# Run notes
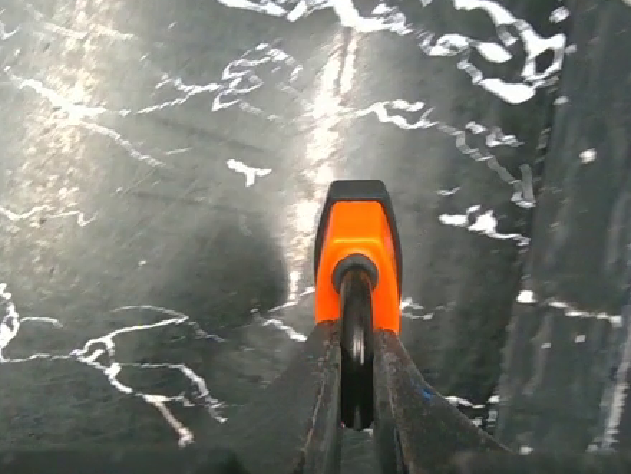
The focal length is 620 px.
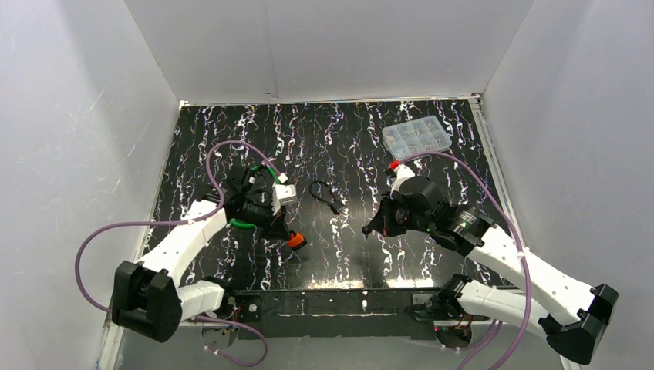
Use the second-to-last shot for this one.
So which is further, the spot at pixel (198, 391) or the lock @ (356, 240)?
spot at pixel (198, 391)
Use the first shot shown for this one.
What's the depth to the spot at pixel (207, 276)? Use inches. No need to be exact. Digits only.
10
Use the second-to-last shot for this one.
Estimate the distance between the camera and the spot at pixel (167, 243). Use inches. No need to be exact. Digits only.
10
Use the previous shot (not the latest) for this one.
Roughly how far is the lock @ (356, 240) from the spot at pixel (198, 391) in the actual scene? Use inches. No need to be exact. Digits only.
5
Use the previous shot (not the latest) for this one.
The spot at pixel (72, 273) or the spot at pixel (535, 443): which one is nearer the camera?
spot at pixel (72, 273)
